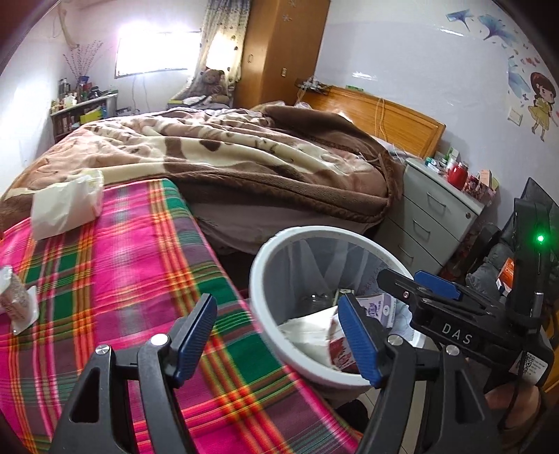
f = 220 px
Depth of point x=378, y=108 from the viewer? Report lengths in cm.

113.5 cm

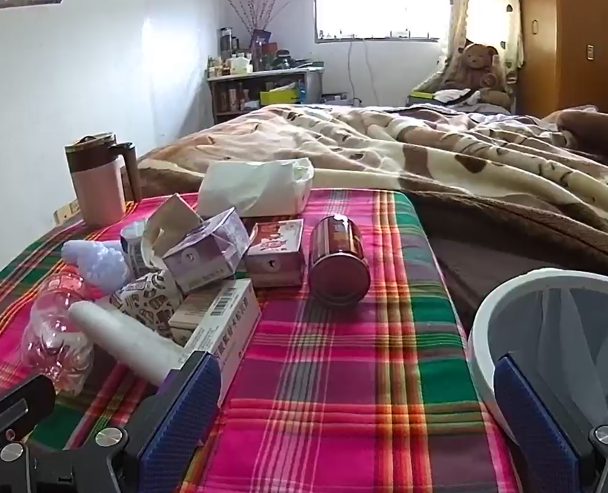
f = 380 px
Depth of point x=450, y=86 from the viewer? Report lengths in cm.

230.8 cm

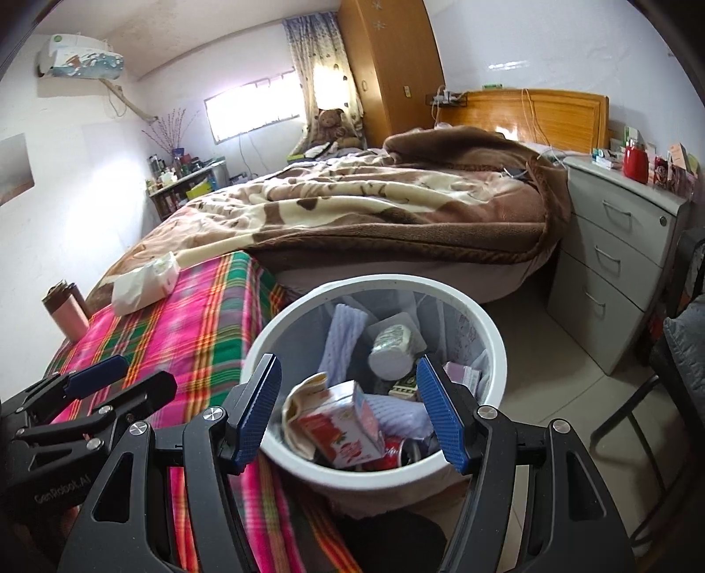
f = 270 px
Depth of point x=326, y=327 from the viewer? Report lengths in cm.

32.9 cm

